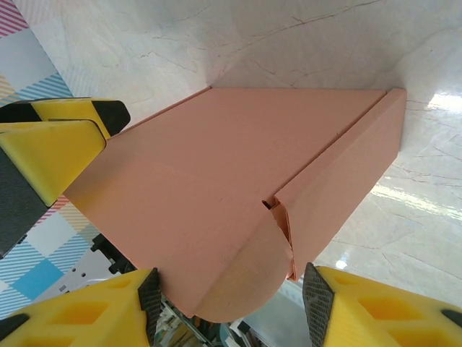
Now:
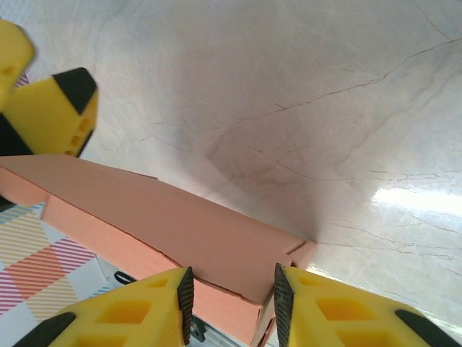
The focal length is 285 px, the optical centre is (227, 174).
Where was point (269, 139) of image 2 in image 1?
[284, 60]
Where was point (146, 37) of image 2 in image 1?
out of view
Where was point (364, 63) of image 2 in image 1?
out of view
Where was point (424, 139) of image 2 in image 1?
out of view
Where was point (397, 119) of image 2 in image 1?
[441, 39]
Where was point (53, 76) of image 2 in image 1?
moved
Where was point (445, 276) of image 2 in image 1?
[456, 205]
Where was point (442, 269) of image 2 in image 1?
[455, 198]
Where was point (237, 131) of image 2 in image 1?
[248, 49]
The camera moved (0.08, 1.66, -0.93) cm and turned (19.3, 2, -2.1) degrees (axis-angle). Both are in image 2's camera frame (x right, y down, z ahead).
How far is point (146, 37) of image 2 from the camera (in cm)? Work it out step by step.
Same point in image 1: out of view, so can't triangulate
Estimated depth: about 24.5 cm
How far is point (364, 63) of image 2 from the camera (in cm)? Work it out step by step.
Same point in image 1: out of view, so can't triangulate
Estimated depth: about 14.0 cm
